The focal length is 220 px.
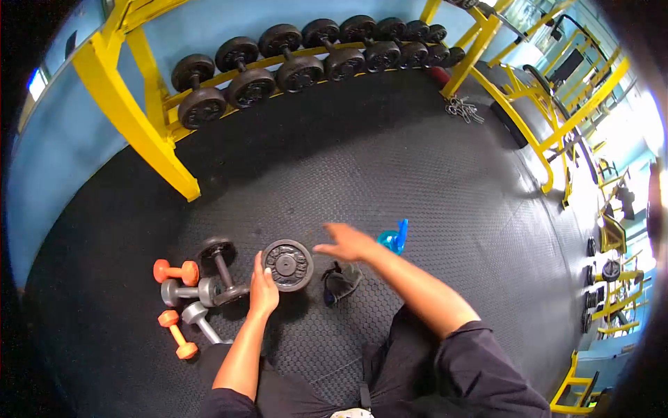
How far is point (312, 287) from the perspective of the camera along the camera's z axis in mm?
671

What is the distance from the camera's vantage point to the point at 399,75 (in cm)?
88.4

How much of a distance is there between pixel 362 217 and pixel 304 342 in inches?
19.31

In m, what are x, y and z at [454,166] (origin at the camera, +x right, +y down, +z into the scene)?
(0.591, -0.221, 0.930)

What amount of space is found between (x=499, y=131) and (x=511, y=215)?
67.9cm

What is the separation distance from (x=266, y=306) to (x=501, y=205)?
1.216 metres

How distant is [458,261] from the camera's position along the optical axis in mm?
774

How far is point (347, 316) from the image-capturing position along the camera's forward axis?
661mm

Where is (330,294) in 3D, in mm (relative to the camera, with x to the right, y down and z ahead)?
(-17, 269, 665)

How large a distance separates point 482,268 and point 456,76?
1.097 meters

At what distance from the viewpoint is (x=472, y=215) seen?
86.8cm

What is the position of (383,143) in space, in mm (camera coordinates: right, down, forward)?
(215, -304, 907)

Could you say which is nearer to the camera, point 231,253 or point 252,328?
point 252,328

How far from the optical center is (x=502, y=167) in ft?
3.354

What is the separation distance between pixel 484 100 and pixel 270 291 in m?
1.759

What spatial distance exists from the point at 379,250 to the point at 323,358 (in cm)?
47.0

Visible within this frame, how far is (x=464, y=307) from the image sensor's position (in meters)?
0.296

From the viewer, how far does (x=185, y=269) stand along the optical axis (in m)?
0.538

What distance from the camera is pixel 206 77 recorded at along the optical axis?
52.3cm
